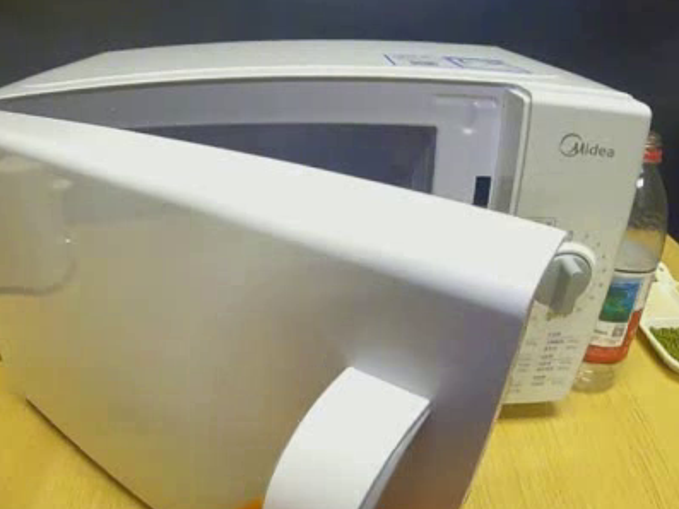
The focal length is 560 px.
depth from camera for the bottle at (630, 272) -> 13.4 in
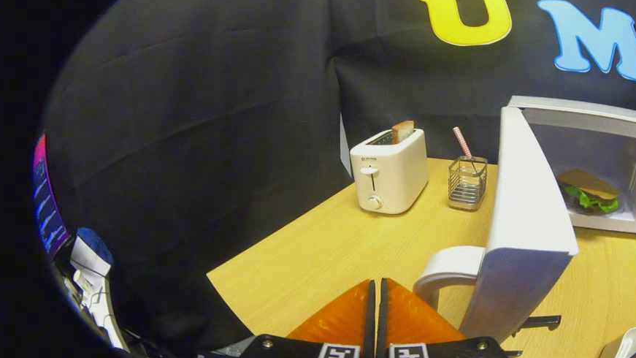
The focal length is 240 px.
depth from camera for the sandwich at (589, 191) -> 7.5 in
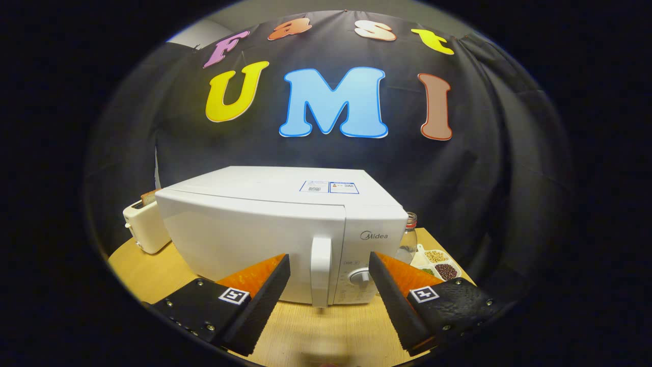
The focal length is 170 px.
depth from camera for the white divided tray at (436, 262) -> 13.2 in
